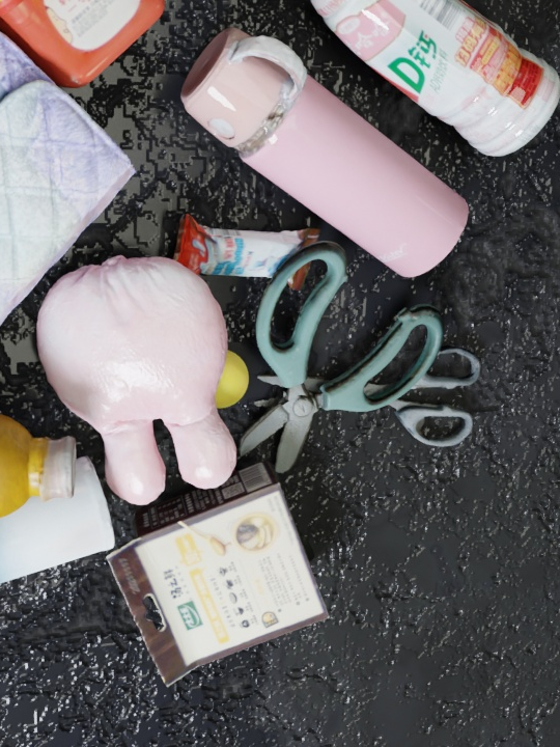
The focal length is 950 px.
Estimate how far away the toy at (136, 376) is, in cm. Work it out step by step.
Edge pixels: (136, 256), (136, 505)
Physical size across the view ≈ 15.9 cm
Size in the image = 505 − 256 = 249 px
Depth = focal length × physical size ÷ size in the image = 950 × 15.9 ÷ 249 = 60.7 cm
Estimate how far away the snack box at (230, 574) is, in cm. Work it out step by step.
Edge pixels: (128, 608), (298, 536)
Physical size across the view ≈ 12.9 cm
Size in the image = √((298 − 128)² + (608 − 536)²) = 185 px
Depth = focal length × physical size ÷ size in the image = 950 × 12.9 ÷ 185 = 66.2 cm
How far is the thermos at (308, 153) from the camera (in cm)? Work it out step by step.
Edge pixels: (203, 48), (445, 258)
Physical size across the view ≈ 20.2 cm
Size in the image = √((445 − 203)² + (258 − 48)²) = 320 px
Depth = focal length × physical size ÷ size in the image = 950 × 20.2 ÷ 320 = 60.0 cm
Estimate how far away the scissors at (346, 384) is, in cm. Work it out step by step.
Edge pixels: (240, 453), (437, 313)
Physical size across the view ≈ 16.8 cm
Size in the image = √((437 − 240)² + (453 − 313)²) = 242 px
Depth = focal length × physical size ÷ size in the image = 950 × 16.8 ÷ 242 = 66.0 cm
